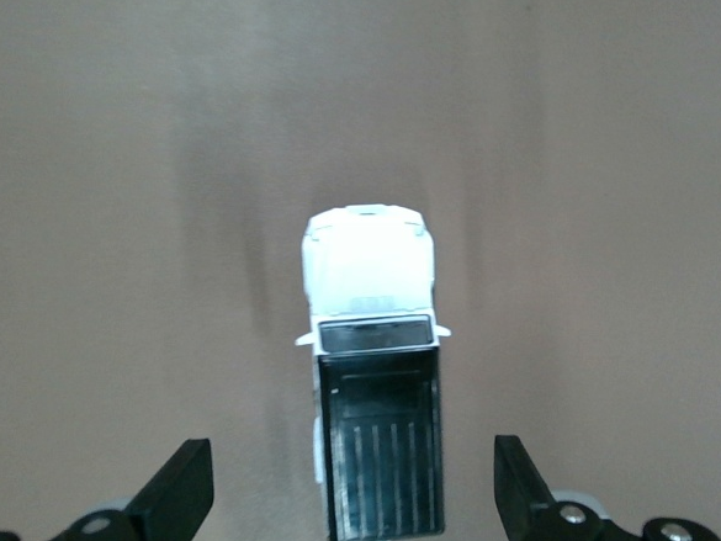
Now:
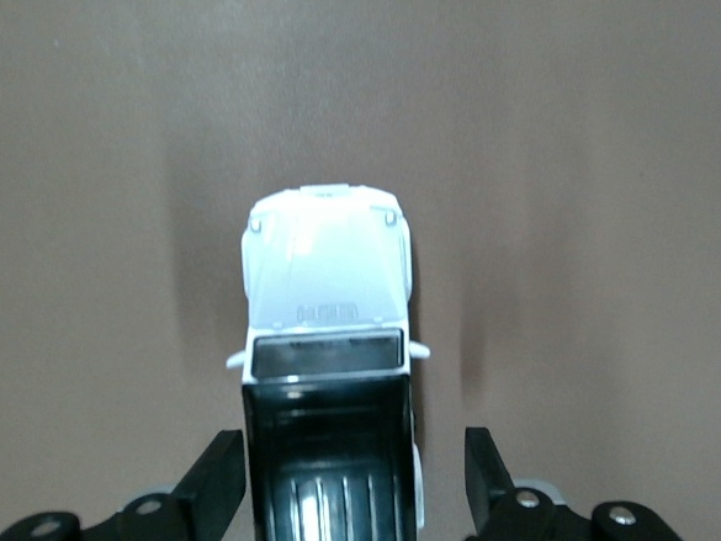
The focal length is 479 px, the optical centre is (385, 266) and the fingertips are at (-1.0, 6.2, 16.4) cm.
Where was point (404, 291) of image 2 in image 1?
[430, 287]
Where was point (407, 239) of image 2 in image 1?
[430, 247]
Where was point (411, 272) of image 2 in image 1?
[433, 272]
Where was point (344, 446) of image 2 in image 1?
[391, 400]
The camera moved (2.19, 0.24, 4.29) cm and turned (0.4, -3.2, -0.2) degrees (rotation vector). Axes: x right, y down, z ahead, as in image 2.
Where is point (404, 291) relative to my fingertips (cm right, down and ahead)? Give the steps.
In image 1: (430, 287)
Lens distortion: small
With the camera's turn undone = (430, 287) rotated by (-0.4, 3.2, 0.2) degrees = (457, 291)
Shift in x = 457 - 404 = 53 px
Pixels from centre = 457 - 385 = 72 px
Depth = (focal length × move right - pixels from centre × move ahead) / shift = (479 × 2.19 - 72 × 4.29) / 53 = (1049.01 - 308.88) / 53 = 740.13 / 53 = 14.0 cm
Right of the camera = (x - centre x) × depth / focal length = (404 - 385) × 14.0 / 479 = 0.6 cm
Down from the camera = (y - centre y) × depth / focal length = (291 - 266) × 14.0 / 479 = 0.7 cm
From the fingertips = (right, down, depth) - fingertips = (0.6, 0.7, 14.0) - (-1.0, 6.2, 16.4) = (1.6, -5.5, -2.4) cm
Between the fingers? no
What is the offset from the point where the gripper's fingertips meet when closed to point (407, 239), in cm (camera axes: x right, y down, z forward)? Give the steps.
In image 1: (430, 247)
Lens distortion: small
With the camera's turn undone = (430, 247) rotated by (-0.4, 3.2, 0.2) degrees = (457, 250)
Shift in x = 457 - 407 = 50 px
Pixels from centre = 457 - 385 = 72 px
Depth = (focal length × move right - pixels from centre × move ahead) / shift = (479 × 2.19 - 72 × 4.29) / 50 = (1049.01 - 308.88) / 50 = 740.13 / 50 = 14.8 cm
Right of the camera = (x - centre x) × depth / focal length = (407 - 385) × 14.8 / 479 = 0.7 cm
Down from the camera = (y - centre y) × depth / focal length = (239 - 266) × 14.8 / 479 = -0.8 cm
From the fingertips = (right, down, depth) - fingertips = (0.7, -0.8, 14.8) - (-1.0, 6.2, 16.4) = (1.7, -7.0, -1.6) cm
Between the fingers? no
